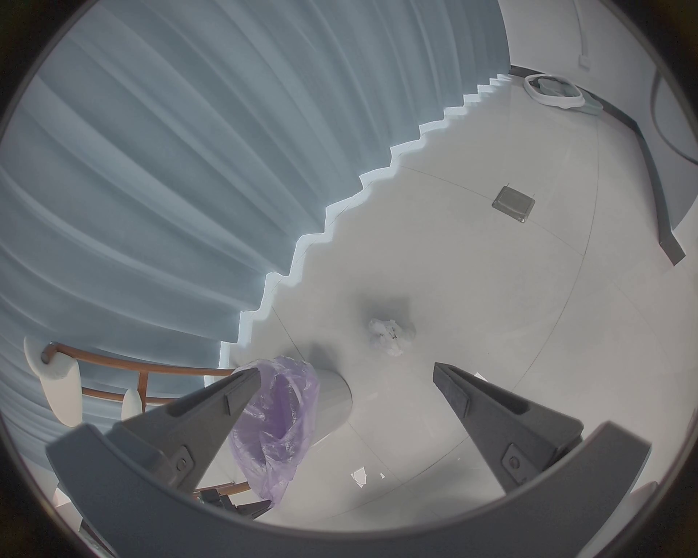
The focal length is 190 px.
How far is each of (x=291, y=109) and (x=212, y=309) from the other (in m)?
0.739

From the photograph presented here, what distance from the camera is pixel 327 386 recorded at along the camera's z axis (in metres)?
0.408

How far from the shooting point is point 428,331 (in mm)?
456

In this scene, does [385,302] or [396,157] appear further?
[396,157]

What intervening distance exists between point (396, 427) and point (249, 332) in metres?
0.677

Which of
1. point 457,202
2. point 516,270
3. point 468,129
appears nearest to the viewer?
point 516,270

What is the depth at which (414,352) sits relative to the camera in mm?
452

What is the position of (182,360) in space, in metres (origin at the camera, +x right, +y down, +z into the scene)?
(-0.687, 0.336, 0.584)

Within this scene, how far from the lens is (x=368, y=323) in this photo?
21.17 inches

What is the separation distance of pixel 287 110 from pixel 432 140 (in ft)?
2.177

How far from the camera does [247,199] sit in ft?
1.737

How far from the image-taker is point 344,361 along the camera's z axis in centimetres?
52.3

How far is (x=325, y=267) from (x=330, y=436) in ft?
1.826

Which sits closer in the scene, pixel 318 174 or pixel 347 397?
pixel 347 397

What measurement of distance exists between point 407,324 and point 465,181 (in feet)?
1.789

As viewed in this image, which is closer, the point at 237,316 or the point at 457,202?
the point at 457,202

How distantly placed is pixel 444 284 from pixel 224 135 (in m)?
0.696

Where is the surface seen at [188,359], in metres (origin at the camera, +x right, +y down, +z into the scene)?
(-0.677, 0.339, 0.607)

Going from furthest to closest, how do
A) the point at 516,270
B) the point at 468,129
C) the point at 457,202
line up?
the point at 468,129
the point at 457,202
the point at 516,270

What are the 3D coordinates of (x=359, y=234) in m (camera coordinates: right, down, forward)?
(0.043, -0.166, 0.681)

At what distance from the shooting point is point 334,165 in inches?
23.48

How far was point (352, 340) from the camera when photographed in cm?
53.8

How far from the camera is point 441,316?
0.454 meters
